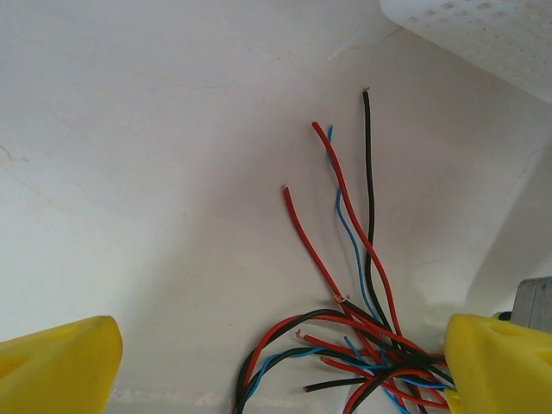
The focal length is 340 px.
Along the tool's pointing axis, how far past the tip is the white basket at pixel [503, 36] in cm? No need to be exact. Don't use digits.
Fifteen centimetres
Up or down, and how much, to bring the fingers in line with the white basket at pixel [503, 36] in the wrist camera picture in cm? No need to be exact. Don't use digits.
Up: eight centimetres
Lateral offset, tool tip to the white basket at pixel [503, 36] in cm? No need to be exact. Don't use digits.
Right: thirteen centimetres
